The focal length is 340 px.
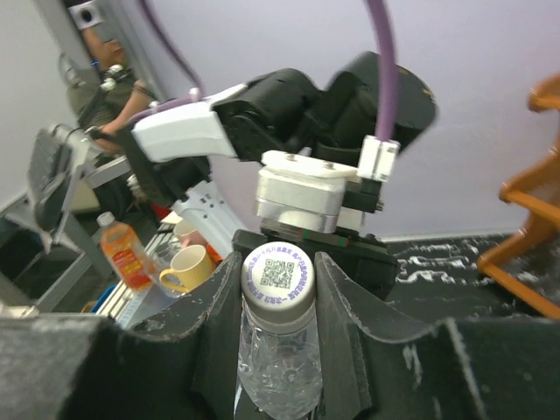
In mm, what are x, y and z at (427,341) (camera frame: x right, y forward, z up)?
(18, 41, -16)

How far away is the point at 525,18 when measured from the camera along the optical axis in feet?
1.65

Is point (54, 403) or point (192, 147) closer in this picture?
point (54, 403)

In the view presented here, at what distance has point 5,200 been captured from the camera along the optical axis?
189.5 centimetres

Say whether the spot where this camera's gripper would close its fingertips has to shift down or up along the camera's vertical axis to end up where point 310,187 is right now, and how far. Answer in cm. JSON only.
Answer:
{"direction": "up", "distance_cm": 3.1}

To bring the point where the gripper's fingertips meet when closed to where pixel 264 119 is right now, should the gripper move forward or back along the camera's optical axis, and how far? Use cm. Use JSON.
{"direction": "forward", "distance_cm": 11.9}

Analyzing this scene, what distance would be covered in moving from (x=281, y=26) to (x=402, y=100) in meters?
0.46

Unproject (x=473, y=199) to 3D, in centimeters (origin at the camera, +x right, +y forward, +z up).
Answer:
(39.3, 70.2, 2.8)

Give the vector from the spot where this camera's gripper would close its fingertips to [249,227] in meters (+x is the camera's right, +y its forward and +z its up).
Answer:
(-0.088, 0.771, -0.016)

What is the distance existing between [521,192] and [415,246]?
9.32 inches

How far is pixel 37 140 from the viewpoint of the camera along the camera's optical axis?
0.81 meters

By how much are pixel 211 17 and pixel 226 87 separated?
12.7cm

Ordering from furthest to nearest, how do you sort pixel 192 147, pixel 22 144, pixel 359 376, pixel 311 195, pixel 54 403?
pixel 22 144 → pixel 192 147 → pixel 311 195 → pixel 359 376 → pixel 54 403

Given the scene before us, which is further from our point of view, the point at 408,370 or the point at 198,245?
the point at 198,245

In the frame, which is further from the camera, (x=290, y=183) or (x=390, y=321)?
(x=290, y=183)

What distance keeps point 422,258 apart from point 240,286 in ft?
2.06

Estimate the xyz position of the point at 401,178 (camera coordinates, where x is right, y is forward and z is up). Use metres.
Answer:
(0.246, 0.715, 0.073)

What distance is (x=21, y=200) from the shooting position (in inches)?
76.88

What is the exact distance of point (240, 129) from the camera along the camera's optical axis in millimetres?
291

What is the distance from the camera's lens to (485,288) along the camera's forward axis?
0.58 meters

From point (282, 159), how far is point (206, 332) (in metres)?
0.11

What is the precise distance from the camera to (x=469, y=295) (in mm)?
583

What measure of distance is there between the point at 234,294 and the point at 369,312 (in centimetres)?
4.9

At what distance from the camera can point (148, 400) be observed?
52mm

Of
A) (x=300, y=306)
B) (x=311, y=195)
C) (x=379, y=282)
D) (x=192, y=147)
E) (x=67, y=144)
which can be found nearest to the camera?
(x=300, y=306)

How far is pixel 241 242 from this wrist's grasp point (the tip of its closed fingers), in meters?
0.06

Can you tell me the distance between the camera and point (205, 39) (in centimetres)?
64.2
